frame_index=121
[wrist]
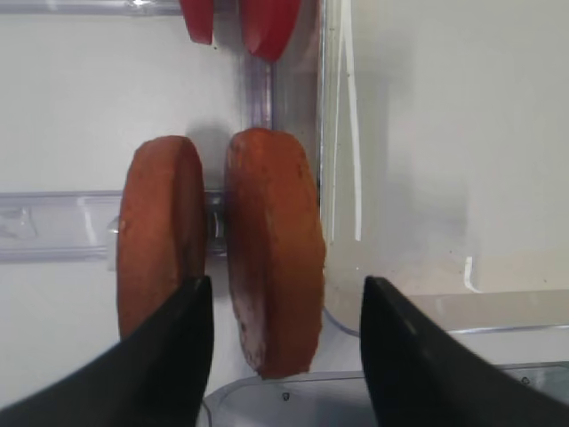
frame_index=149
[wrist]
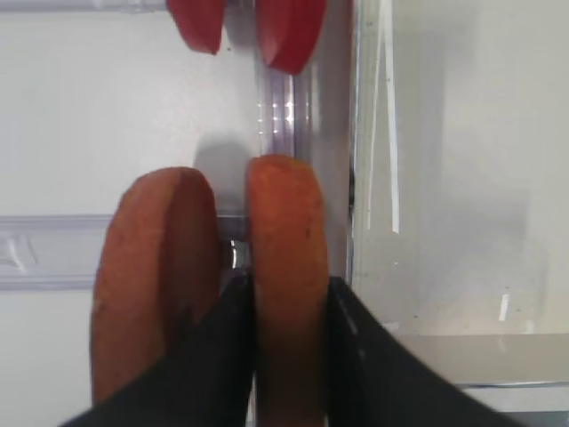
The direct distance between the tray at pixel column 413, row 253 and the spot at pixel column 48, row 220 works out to 15.9 cm.
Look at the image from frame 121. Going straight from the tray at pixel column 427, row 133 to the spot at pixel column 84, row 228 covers 17.6 cm.
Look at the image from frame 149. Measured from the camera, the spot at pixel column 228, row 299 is 10.1 cm away.
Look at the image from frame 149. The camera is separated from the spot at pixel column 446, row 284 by 19.8 cm.
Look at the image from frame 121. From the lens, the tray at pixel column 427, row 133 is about 22.1 cm away.
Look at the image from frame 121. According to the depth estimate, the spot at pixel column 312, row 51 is 20.7 cm from the camera.
